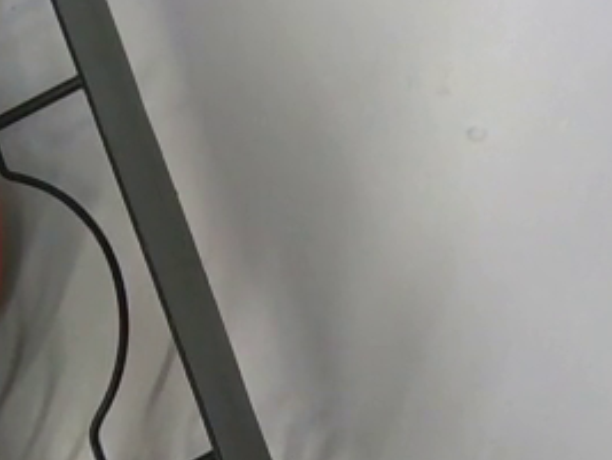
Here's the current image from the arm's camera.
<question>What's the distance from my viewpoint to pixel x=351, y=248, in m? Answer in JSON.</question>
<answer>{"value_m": 0.208}</answer>
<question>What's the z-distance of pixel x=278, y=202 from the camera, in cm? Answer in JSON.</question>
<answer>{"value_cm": 21.3}</answer>
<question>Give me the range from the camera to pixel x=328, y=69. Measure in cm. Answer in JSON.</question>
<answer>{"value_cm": 21.9}</answer>
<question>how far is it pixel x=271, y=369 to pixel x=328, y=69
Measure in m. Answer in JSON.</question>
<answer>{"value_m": 0.072}</answer>
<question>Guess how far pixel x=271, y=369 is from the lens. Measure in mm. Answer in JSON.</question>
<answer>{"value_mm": 203}</answer>
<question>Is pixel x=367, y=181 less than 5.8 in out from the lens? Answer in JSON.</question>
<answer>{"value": false}</answer>
